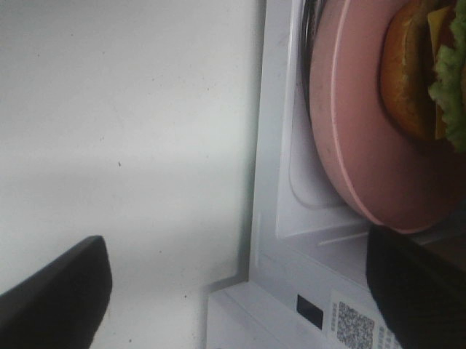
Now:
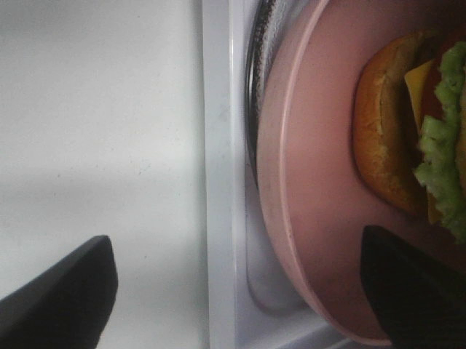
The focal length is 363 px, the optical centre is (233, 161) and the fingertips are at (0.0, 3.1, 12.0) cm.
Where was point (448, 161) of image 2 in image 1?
[454, 81]
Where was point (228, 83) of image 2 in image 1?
[289, 12]
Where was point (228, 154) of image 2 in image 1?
[283, 72]
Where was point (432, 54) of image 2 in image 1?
[448, 3]
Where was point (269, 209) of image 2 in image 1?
[318, 105]
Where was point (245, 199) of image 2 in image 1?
[294, 111]
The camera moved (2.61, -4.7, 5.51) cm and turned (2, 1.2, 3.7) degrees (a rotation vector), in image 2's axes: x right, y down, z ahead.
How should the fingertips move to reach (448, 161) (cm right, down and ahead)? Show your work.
Same point in image 1: (454, 81)
Lens distortion: small
Corrected for the turn = (454, 81) rotated by (-2, -1.2, -3.7) degrees = (437, 82)
Parallax in y = 82 − 161 = -79 px
Pixels from centre = 82 − 161 = -79 px
Depth = (focal length × move down − pixels from centre × move ahead) / parallax = (363 × (-4.7) − (-79) × 5.51) / (-79) = (-1706.1 − (-435.29)) / (-79) = -1270.81 / (-79) = 16.1 cm
Right of the camera = (x − centre x) × depth / focal length = (448 − 233) × 16.1 / 363 = 9.5 cm
Down from the camera = (y − centre y) × depth / focal length = (161 − 161) × 16.1 / 363 = 0.0 cm
Offset = (right, down, depth) − fingertips = (9.5, 0.0, 16.1) − (0.0, 3.1, 12.0) = (9.5, -3.1, 4.1) cm
If I closed now, would that point be between the fingertips? no
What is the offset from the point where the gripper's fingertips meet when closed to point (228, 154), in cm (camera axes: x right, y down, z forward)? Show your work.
Same point in image 1: (283, 72)
Lens distortion: small
Corrected for the turn = (283, 72) rotated by (-2, -1.2, -3.7) degrees = (270, 83)
Parallax in y = 83 − 154 = -71 px
Pixels from centre = 83 − 161 = -78 px
Depth = (focal length × move down − pixels from centre × move ahead) / parallax = (363 × (-4.7) − (-78) × 5.51) / (-71) = (-1706.1 − (-429.78)) / (-71) = -1276.32 / (-71) = 18.0 cm
Right of the camera = (x − centre x) × depth / focal length = (228 − 233) × 18.0 / 363 = -0.2 cm
Down from the camera = (y − centre y) × depth / focal length = (154 − 161) × 18.0 / 363 = -0.3 cm
Offset = (right, down, depth) − fingertips = (-0.2, -0.3, 18.0) − (0.0, 3.1, 12.0) = (-0.2, -3.4, 6.0) cm
If I closed now, would that point be between the fingertips? no
